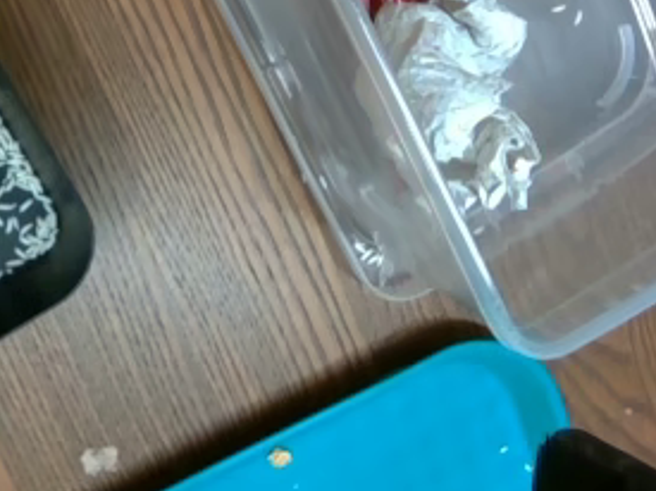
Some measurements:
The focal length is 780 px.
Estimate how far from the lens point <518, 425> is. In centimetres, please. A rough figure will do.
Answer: ~40cm
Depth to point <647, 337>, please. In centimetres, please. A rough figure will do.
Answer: ~42cm
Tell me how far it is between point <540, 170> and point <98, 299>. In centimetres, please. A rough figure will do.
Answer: ~21cm
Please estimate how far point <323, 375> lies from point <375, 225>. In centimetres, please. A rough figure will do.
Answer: ~7cm
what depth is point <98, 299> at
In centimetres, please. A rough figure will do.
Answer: ~30cm
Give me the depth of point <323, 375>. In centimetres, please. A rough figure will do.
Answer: ~35cm
